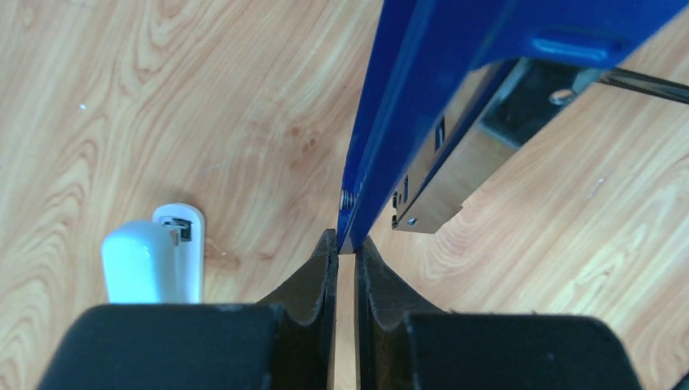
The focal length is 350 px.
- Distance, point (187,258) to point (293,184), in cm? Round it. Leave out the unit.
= 8
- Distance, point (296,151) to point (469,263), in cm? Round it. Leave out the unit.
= 12
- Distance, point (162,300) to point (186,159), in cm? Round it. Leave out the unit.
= 8
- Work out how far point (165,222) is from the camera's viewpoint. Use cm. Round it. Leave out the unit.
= 21
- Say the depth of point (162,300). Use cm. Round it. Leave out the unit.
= 17
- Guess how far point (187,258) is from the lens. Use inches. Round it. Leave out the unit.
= 8
